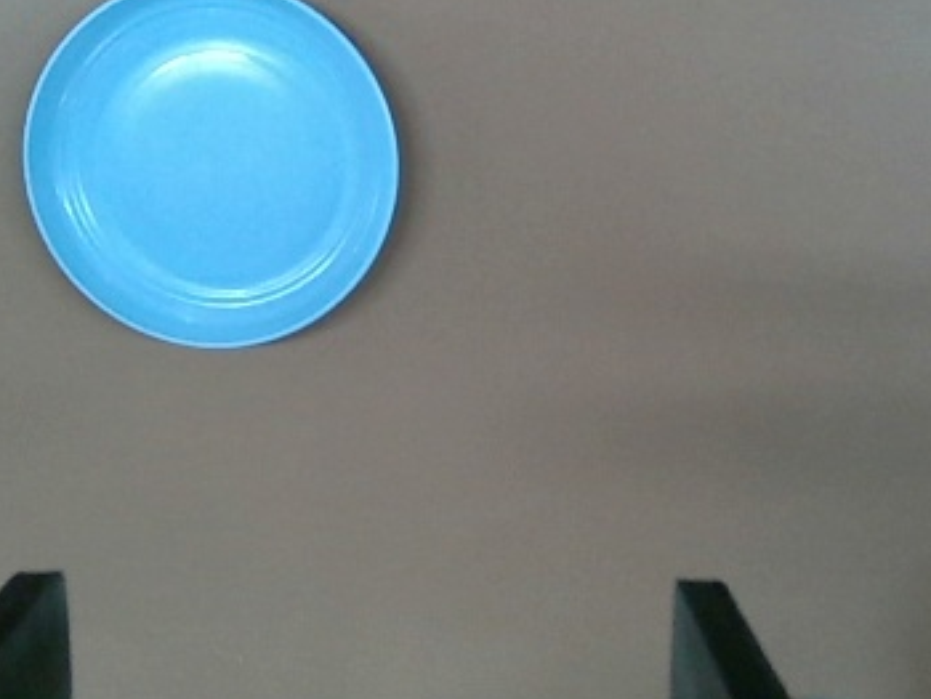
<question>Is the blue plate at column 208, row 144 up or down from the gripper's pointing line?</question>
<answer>In gripper coordinates, the vertical direction toward the blue plate at column 208, row 144 is up.</answer>
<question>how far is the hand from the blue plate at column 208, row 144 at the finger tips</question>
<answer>The distance separating the blue plate from the fingertips is 42.6 cm.</answer>
